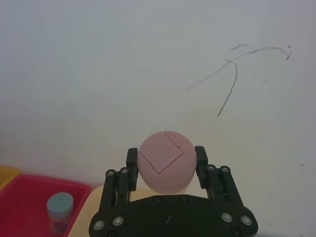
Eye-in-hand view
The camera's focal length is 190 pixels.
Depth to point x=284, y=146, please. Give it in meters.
0.410 m
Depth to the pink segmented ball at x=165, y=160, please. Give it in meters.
0.161 m
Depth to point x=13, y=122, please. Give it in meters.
0.427 m
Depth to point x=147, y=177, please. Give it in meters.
0.160 m
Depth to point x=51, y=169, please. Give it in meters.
0.476 m
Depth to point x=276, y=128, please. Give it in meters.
0.395 m
